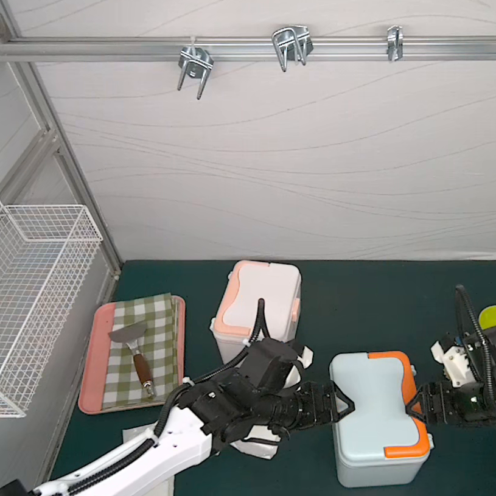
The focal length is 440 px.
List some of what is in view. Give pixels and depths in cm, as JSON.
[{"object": "spatula with wooden handle", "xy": [137, 331], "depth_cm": 108.1}]
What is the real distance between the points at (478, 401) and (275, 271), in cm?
53.6
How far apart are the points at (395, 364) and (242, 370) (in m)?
0.360
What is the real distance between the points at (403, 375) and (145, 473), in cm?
50.3
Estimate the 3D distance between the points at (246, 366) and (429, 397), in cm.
29.0
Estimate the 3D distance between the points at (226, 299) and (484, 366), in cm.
55.4
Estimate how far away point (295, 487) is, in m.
0.849
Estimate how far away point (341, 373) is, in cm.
84.2
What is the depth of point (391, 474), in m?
0.824
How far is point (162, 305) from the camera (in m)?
1.125
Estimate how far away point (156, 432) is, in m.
0.499
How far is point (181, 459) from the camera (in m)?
0.512
